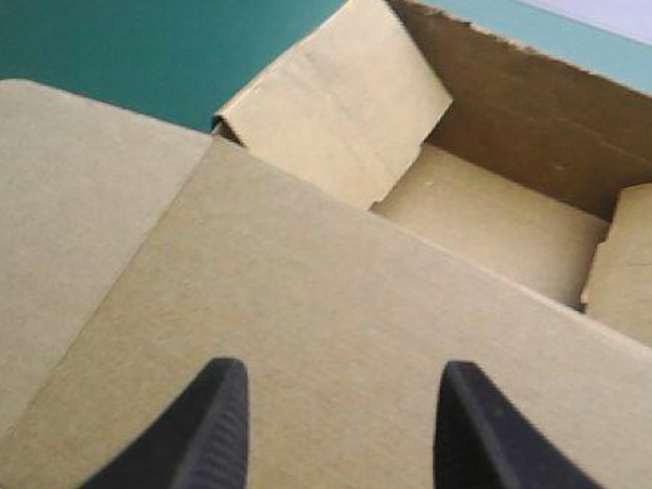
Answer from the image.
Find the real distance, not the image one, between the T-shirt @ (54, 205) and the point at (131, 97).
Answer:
can't see any T-shirt
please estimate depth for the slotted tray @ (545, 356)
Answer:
not in frame
